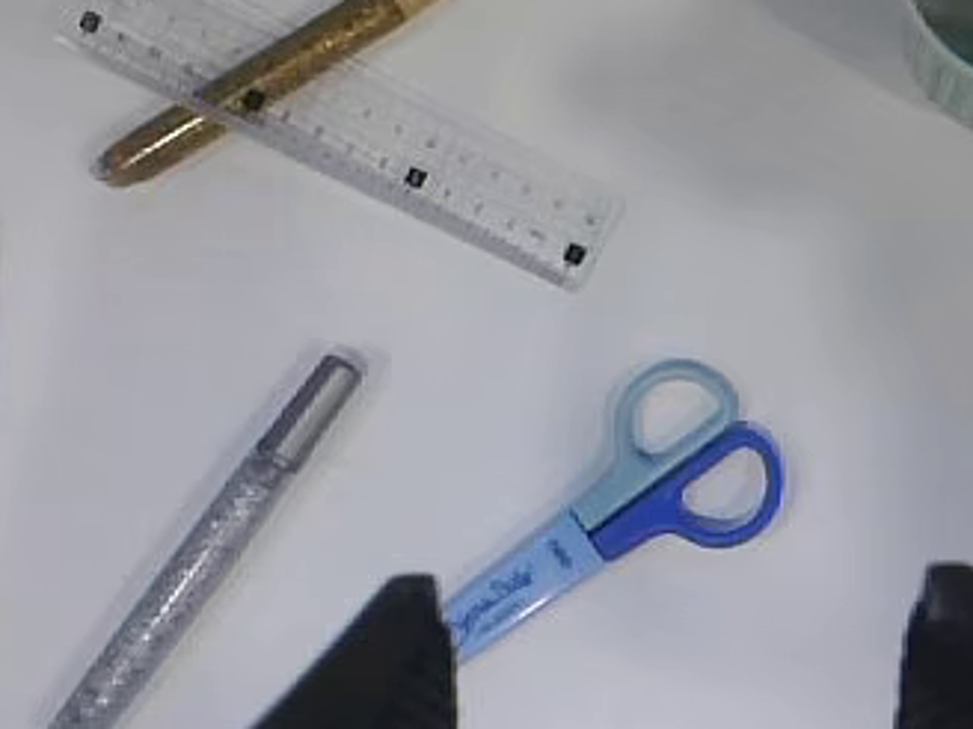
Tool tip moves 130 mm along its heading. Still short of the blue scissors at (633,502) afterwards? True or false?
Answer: true
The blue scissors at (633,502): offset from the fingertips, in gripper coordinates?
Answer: left 0.5 cm, down 14.0 cm and forward 23.9 cm
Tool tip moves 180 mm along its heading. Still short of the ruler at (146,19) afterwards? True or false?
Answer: true
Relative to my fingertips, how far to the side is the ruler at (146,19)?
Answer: left 14.1 cm
